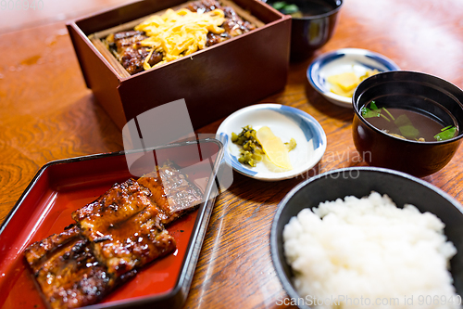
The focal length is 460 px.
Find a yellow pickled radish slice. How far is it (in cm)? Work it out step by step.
Pixel: (274, 148)
Opposite edges: (260, 128), (289, 169)
Span in the image = sqrt((289 - 260)**2 + (169 - 128)**2) = 50 px
Real span ~ 4.4 cm
Distance from the camera = focal length * real span / span in the image = 460 * 4.4 / 50 = 40.5 cm
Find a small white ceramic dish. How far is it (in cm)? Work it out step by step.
Pixel: (282, 130)
Opposite edges: (217, 134), (325, 144)
Span in the image = sqrt((325 - 217)**2 + (144 - 134)**2) = 108 px
Real span ~ 10.0 cm
Distance from the camera = focal length * real span / span in the image = 460 * 10.0 / 108 = 42.6 cm
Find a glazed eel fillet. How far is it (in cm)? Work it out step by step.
Pixel: (111, 238)
Opposite edges: (43, 290), (187, 181)
Span in the image = sqrt((187 - 43)**2 + (290 - 181)**2) = 181 px
Real span ~ 13.0 cm
Distance from the camera = focal length * real span / span in the image = 460 * 13.0 / 181 = 33.0 cm
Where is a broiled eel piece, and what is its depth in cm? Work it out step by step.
Pixel: (69, 270)
Opposite edges: (31, 245), (106, 294)
Span in the image = sqrt((106 - 31)**2 + (294 - 245)**2) = 90 px
Real span ~ 6.1 cm
Distance from the camera = focal length * real span / span in the image = 460 * 6.1 / 90 = 31.2 cm
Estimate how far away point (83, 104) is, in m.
0.485
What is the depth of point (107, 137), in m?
0.444
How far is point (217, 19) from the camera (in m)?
0.451
